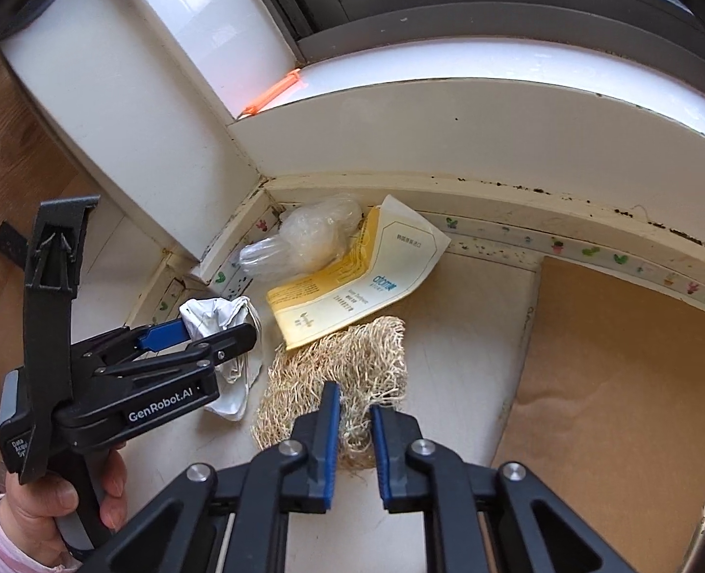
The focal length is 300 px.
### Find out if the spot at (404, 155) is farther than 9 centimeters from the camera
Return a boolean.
true

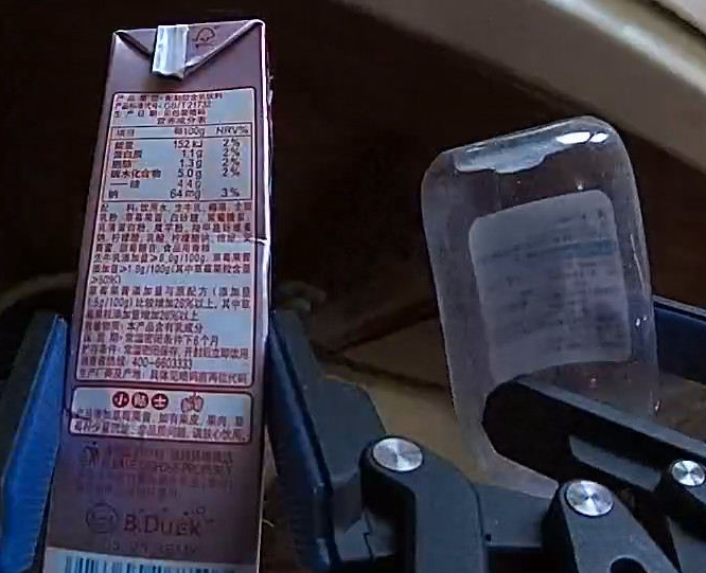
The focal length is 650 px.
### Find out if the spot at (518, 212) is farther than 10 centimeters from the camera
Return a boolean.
true

